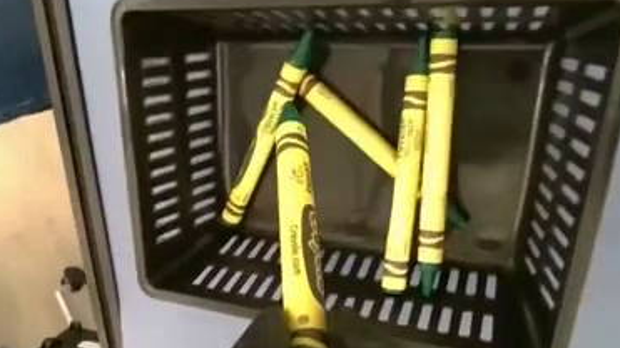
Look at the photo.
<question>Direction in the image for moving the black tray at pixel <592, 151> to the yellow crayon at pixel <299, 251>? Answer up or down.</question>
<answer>Down.</answer>
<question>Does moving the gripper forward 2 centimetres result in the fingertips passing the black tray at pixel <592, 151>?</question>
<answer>No.</answer>
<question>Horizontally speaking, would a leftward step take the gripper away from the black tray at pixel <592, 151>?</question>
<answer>Yes.</answer>
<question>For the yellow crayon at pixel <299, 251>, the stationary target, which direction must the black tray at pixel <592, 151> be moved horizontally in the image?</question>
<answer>Left.</answer>
